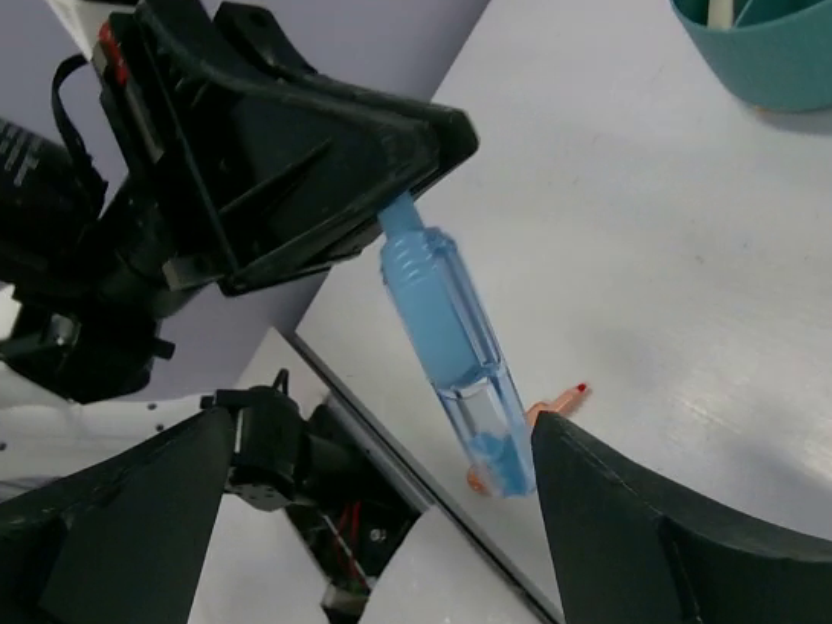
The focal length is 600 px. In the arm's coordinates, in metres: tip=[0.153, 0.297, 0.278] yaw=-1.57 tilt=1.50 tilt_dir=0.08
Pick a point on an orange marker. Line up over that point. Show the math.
Orange marker: pixel (570, 398)
Spot straight below the gripper: (514, 480)
Gap right in the picture ≈ -0.086 m (measured parallel to the ground, though from here the point appears right of the landing spot)
Gap up in the picture ≈ 0.135 m
Picture right, in the arm's axes = (cos(yaw), sin(yaw)) = (cos(-1.57), sin(-1.57)) = (0.001, -1.000)
Picture up, in the arm's axes = (-sin(yaw), cos(yaw)) = (1.000, 0.001)
Move = gap right · picture right + gap up · picture up = -0.086 · (0.001, -1.000) + 0.135 · (1.000, 0.001) = (0.135, 0.086) m
Target = tip + move = (0.153, 0.297) + (0.135, 0.086) = (0.288, 0.383) m
Distance to move = √(0.135² + 0.086²) = 0.160 m
Lined up to begin with (within 0.02 m)? 0.160 ≥ 0.02, so no
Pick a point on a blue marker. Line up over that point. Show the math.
Blue marker: pixel (425, 272)
Spot straight below the gripper: (514, 480)
Gap right in the picture ≈ 0.011 m (measured parallel to the ground, though from here the point appears left of the landing spot)
Gap up in the picture ≈ 0.046 m
Picture right, in the arm's axes = (cos(yaw), sin(yaw)) = (cos(-1.57), sin(-1.57)) = (0.001, -1.000)
Picture up, in the arm's axes = (-sin(yaw), cos(yaw)) = (1.000, 0.001)
Move = gap right · picture right + gap up · picture up = 0.011 · (0.001, -1.000) + 0.046 · (1.000, 0.001) = (0.046, -0.011) m
Target = tip + move = (0.153, 0.297) + (0.046, -0.011) = (0.199, 0.286) m
Distance to move = √(0.046² + (-0.011)²) = 0.047 m
Lined up to begin with (within 0.02 m)? 0.047 ≥ 0.02, so no
